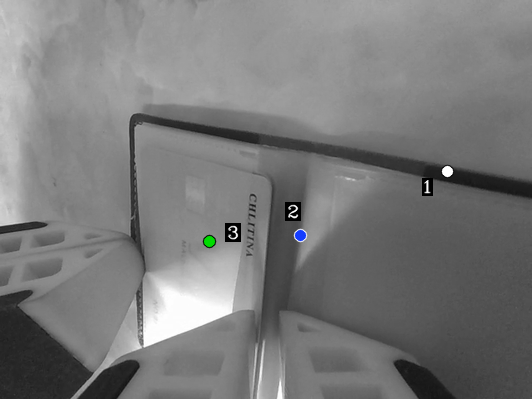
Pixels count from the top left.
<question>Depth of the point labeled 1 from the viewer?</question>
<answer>67 mm</answer>
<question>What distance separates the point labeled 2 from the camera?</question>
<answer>89 mm</answer>
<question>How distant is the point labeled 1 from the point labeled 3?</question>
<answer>71 mm</answer>
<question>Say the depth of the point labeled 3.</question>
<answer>106 mm</answer>
